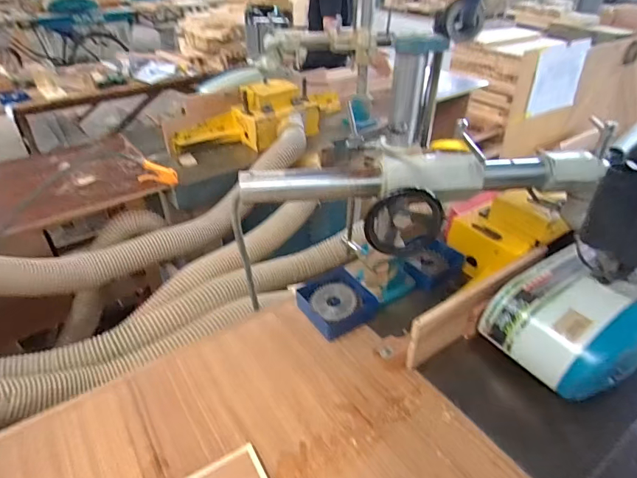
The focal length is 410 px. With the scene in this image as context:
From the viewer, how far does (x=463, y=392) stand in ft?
3.26

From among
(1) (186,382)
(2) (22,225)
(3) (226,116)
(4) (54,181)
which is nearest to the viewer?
(1) (186,382)

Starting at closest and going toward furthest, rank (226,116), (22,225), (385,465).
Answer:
1. (385,465)
2. (22,225)
3. (226,116)

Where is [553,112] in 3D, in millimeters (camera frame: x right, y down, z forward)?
(863, -465, 1513)

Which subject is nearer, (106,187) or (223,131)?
(106,187)

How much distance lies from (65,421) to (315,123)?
5.510ft

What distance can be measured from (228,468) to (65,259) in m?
1.11

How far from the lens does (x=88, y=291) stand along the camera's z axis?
5.127 ft

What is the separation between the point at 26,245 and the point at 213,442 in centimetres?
114.5

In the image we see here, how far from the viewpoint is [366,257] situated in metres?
1.04

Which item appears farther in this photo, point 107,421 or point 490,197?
point 490,197

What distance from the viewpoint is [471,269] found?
1192 millimetres

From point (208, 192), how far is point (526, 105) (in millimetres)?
1230

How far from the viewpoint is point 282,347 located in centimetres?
95.5

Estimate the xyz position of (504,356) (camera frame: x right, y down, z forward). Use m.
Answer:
(0.413, 0.261, 0.914)

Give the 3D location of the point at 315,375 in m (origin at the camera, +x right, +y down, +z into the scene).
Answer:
(-0.007, 0.296, 0.894)

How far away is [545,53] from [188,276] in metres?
1.37

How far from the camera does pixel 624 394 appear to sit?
0.82m

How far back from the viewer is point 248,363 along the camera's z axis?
0.92 m

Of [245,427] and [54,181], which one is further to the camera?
[54,181]

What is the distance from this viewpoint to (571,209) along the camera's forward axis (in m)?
1.00

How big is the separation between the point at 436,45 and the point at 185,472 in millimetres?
890

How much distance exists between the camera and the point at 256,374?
0.90 meters
